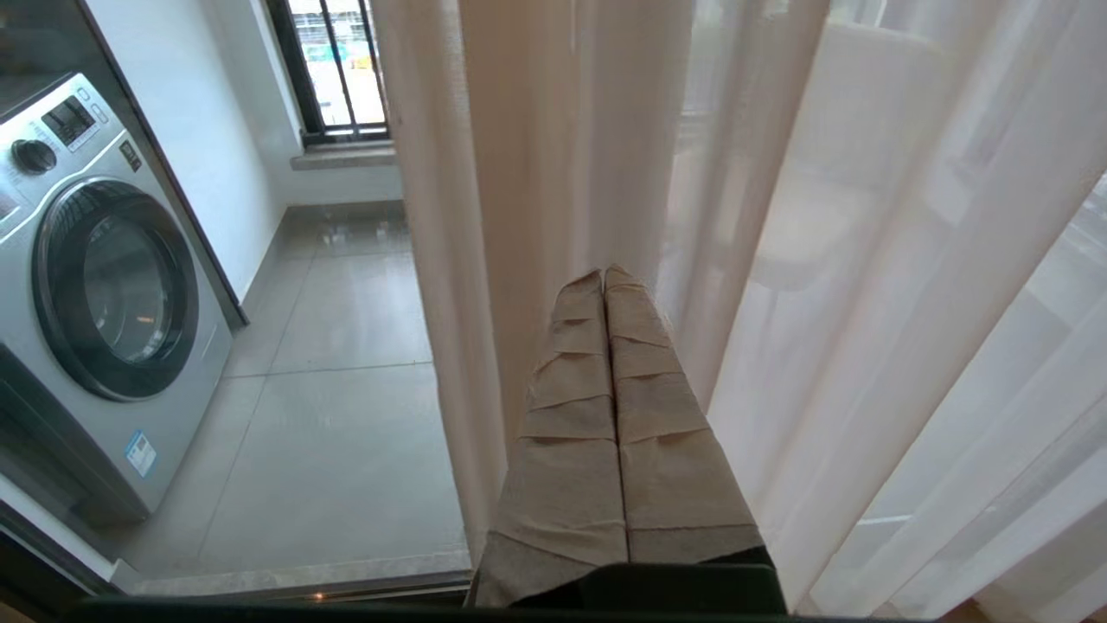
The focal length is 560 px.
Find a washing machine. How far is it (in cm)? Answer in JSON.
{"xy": [113, 325], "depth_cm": 115.4}
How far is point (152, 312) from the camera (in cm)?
130.1
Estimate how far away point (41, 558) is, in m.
0.897
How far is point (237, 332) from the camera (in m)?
1.731
